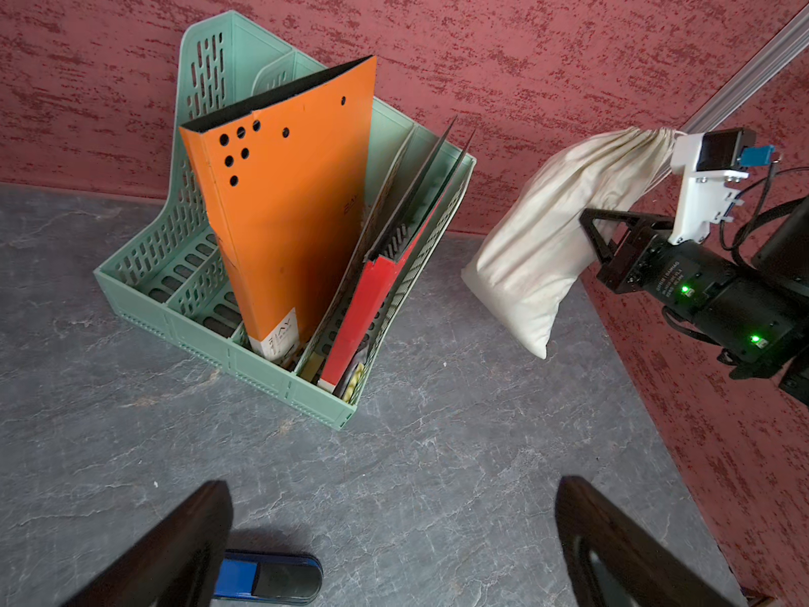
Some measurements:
From the wrist camera view, how far is the bag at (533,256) from the fingertips? Tell me briefly. Measured from the fingertips, the bag is 39.1 centimeters away.
